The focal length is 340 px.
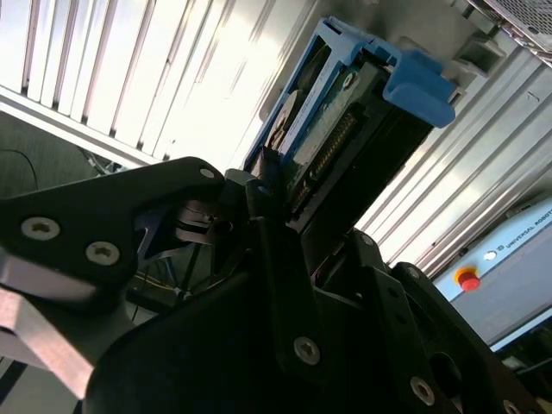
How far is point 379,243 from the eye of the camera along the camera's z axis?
0.565 meters

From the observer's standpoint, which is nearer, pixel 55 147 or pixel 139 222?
pixel 139 222

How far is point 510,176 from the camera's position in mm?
488

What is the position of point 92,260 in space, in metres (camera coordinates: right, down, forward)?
(-0.035, 0.011, 0.066)

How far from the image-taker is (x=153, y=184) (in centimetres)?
9.4

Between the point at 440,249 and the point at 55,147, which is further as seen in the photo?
the point at 55,147

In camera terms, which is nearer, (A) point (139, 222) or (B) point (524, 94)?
(A) point (139, 222)

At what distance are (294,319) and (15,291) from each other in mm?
54

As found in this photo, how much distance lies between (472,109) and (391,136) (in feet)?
1.353

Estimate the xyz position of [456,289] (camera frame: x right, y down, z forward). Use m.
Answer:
(0.298, 0.138, 0.556)

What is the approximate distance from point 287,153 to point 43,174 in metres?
1.683

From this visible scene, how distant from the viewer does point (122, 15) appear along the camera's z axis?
0.398 meters

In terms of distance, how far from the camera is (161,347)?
0.198 feet

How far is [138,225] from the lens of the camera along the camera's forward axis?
0.089m

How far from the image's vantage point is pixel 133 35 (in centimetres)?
40.9

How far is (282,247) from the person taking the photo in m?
0.090

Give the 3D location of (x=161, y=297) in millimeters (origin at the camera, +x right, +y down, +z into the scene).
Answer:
(-594, 489, 1801)

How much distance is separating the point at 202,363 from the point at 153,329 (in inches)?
0.43

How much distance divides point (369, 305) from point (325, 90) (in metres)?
0.086

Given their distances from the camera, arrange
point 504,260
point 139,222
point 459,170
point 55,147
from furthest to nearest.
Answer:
point 55,147 > point 504,260 > point 459,170 > point 139,222

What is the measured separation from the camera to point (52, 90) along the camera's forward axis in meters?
0.448

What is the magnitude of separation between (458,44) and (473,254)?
0.304 metres

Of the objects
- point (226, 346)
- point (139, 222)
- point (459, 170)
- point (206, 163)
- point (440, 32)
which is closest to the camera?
point (226, 346)
